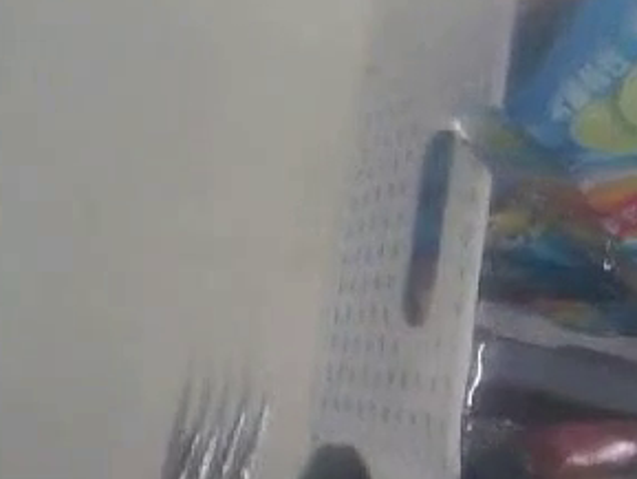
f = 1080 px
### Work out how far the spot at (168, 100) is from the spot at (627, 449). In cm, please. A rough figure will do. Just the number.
17

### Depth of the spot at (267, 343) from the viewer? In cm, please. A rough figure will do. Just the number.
34

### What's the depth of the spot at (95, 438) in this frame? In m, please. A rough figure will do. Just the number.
0.31

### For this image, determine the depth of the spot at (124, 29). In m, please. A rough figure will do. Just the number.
0.33

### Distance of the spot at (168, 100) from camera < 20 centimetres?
no

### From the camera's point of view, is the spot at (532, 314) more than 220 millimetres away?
yes

